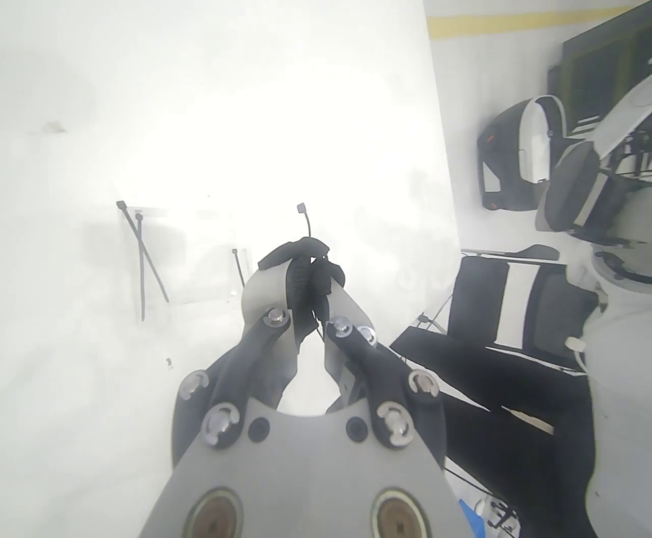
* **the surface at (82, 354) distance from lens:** 18.9cm.
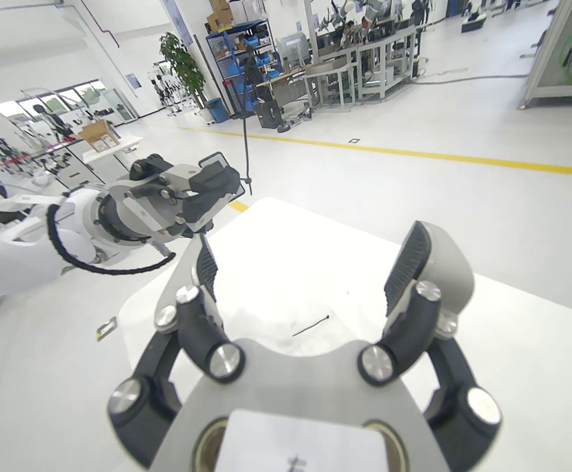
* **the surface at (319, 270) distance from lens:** 51.4cm.
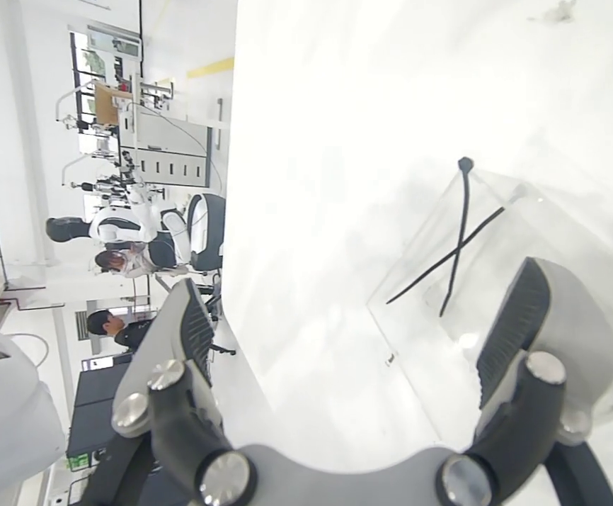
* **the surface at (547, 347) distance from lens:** 7.1cm.
